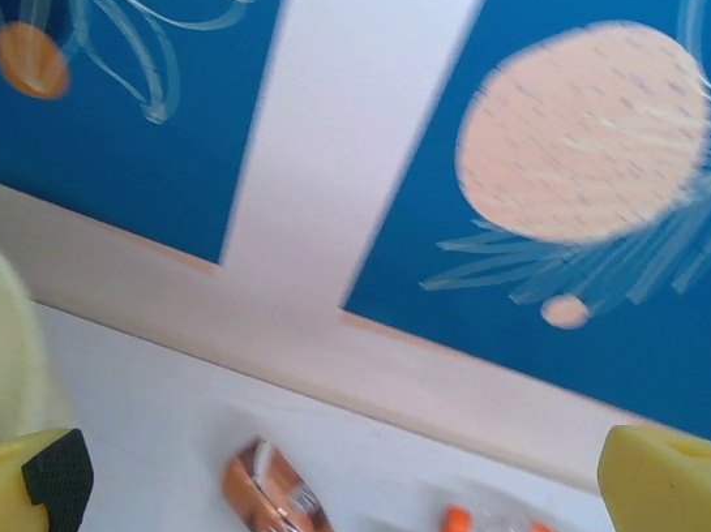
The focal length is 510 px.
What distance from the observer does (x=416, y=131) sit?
392 mm

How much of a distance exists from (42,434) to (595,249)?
431 mm

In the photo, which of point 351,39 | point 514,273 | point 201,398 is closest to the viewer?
point 351,39

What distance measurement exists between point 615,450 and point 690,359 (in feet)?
1.561

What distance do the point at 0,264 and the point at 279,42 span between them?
0.248 m

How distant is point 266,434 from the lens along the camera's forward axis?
0.515m

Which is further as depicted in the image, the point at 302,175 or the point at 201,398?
the point at 201,398

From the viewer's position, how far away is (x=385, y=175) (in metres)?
0.417

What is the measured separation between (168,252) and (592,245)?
15.06 inches

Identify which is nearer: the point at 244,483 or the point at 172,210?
the point at 244,483

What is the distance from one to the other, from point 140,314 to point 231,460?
0.210m

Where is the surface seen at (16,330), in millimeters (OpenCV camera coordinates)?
(-137, 26, 200)

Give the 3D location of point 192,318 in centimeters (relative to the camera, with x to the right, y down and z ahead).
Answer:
(-17.3, 5.6, 53.9)

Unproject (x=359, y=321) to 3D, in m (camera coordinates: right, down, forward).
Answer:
(0.004, 0.055, 0.510)

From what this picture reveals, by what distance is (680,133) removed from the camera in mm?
369

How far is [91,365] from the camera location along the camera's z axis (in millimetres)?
506

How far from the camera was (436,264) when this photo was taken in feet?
1.508

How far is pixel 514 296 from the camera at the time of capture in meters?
0.469

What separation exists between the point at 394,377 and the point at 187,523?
24.2cm

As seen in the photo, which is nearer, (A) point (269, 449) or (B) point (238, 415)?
(A) point (269, 449)

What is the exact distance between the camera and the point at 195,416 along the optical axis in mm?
503

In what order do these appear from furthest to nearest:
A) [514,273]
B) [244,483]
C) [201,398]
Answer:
[201,398]
[514,273]
[244,483]

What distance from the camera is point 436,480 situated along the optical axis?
1.779 ft
